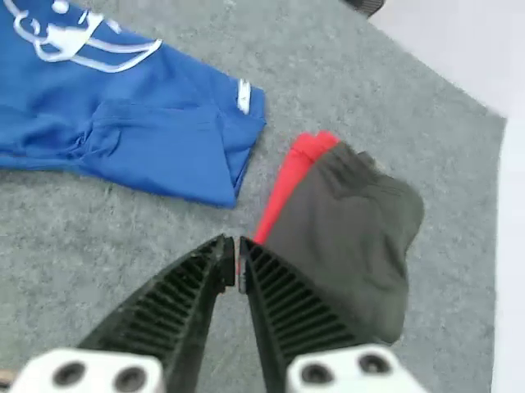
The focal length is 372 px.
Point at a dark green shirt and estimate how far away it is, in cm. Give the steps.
Position in the image: (344, 238)
Edges: (291, 192), (407, 276)
Size in pixels = √((407 − 291)² + (276 − 192)²) = 143 px
Physical size ≈ 14.6 cm
Depth = focal length × physical size / size in pixels = 372 × 14.6 / 143 = 38.0 cm
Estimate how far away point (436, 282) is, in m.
0.475
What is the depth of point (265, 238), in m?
0.349
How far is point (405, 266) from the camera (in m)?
0.383
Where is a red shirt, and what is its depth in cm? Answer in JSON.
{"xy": [287, 184], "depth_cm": 37.3}
